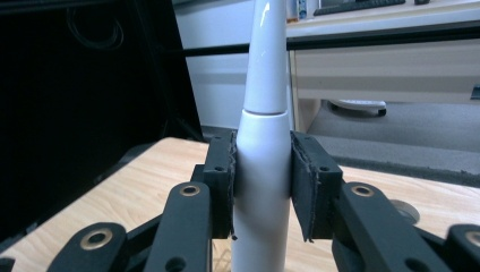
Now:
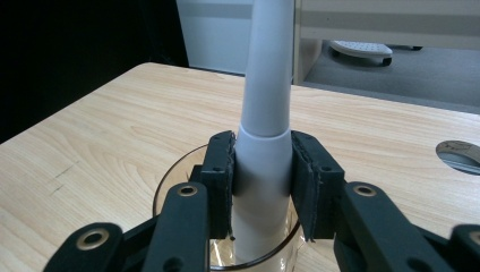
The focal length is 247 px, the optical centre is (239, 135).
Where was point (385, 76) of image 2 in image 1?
[382, 126]
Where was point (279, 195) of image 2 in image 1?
moved
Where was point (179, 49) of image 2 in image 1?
[192, 112]
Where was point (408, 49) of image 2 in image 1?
[401, 99]
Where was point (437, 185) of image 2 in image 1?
hidden
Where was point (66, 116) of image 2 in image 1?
[108, 186]
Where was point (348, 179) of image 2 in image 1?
hidden
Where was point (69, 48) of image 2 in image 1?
[101, 118]
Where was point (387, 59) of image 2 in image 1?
[382, 110]
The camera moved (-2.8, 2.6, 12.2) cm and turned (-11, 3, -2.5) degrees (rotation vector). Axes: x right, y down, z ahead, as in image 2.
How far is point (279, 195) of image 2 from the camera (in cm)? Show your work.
Same point in image 1: it moved, so can't triangulate
Depth ~ 9.3 cm
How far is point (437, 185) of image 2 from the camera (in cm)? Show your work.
Same point in image 1: hidden, so can't triangulate
Depth ~ 22.8 cm
